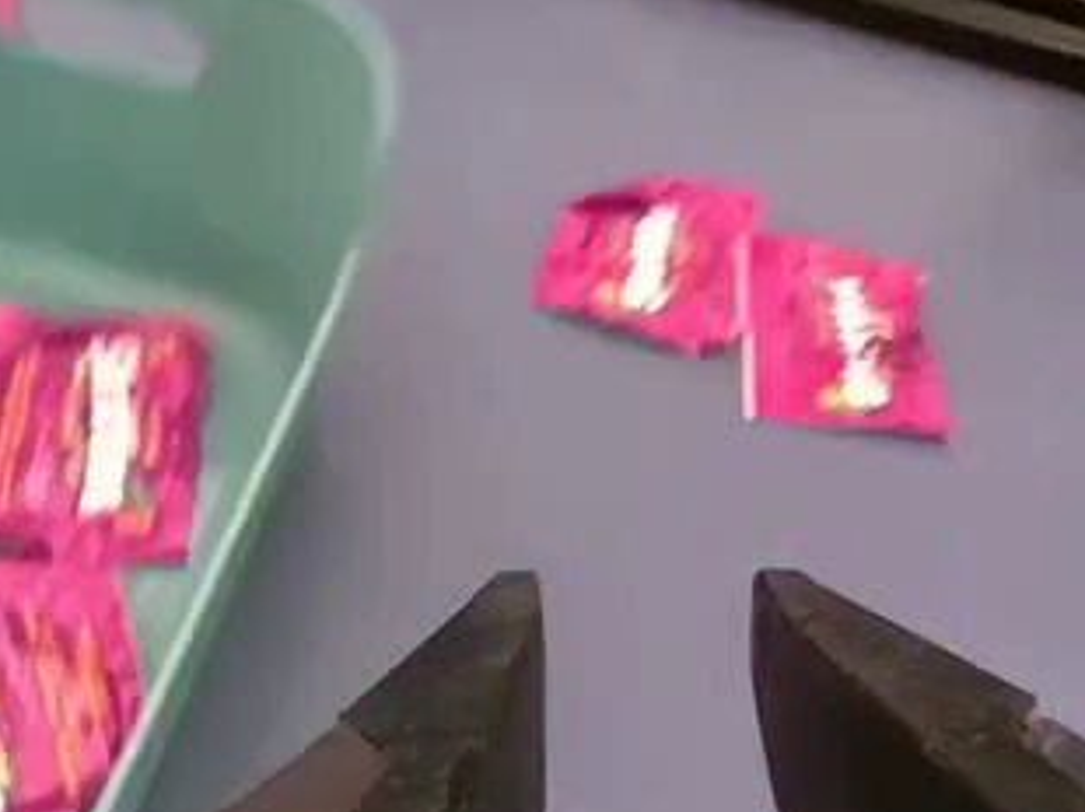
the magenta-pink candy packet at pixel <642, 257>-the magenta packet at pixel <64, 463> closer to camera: magenta packet
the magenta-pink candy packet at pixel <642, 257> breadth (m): 0.070
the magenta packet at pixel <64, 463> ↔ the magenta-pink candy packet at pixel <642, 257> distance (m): 0.213
